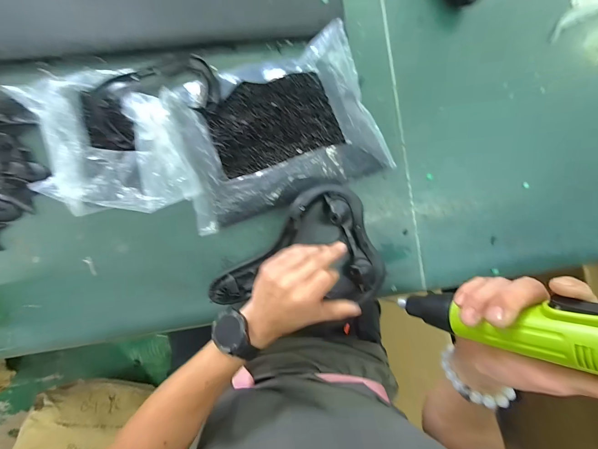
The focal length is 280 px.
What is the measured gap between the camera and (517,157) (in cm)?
47.9

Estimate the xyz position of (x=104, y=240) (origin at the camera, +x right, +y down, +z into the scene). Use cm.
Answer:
(-30.5, 2.5, 44.7)

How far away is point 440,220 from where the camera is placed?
0.464 meters

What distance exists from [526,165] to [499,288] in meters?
0.356

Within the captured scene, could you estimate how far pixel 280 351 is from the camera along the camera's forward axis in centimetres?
47.8

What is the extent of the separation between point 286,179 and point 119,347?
1111 mm

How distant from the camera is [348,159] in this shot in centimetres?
43.7

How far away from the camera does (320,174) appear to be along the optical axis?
0.432m

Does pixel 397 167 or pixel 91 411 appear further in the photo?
pixel 91 411

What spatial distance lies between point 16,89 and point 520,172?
78.7 centimetres

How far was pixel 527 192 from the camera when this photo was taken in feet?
1.538

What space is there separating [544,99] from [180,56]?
0.598 m

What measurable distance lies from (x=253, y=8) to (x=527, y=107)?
1.563 feet

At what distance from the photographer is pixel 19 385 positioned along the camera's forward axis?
108.3 centimetres

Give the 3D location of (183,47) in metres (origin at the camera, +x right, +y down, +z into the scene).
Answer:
(-0.184, -0.283, 0.454)

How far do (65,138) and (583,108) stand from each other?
0.815m

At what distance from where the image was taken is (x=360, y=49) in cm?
45.5

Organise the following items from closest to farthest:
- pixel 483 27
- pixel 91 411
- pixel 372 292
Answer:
pixel 372 292 → pixel 483 27 → pixel 91 411

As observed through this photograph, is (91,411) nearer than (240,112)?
No

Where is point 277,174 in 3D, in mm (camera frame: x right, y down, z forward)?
(-32, -75, 427)

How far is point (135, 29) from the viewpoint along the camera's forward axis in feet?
1.457

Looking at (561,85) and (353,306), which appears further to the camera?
(561,85)

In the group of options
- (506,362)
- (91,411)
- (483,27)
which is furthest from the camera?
(91,411)
